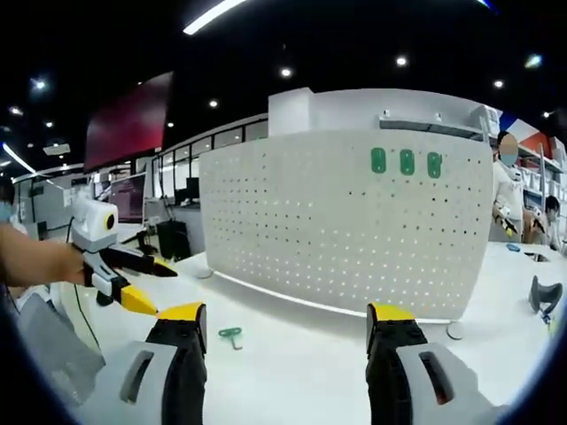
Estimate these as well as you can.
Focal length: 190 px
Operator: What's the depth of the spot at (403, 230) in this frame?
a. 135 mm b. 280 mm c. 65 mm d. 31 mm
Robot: b.
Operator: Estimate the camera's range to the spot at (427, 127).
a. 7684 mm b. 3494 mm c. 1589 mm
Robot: c.
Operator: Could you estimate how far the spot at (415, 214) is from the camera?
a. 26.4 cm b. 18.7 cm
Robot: a.
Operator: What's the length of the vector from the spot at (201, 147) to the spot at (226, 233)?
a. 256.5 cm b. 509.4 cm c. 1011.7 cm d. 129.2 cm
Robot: b.
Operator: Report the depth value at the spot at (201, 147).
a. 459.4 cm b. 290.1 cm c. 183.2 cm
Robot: a.
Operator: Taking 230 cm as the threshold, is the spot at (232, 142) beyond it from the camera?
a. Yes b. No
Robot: a.
